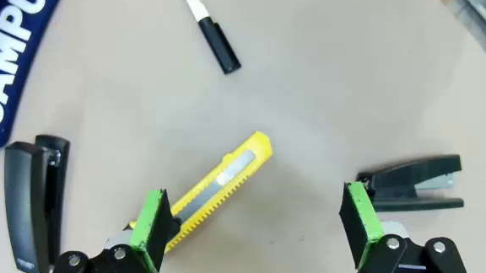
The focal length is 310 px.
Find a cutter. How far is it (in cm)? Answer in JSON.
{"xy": [224, 181], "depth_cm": 24.1}
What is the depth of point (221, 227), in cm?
24.0
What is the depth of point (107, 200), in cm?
23.2
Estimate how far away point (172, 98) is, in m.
0.246
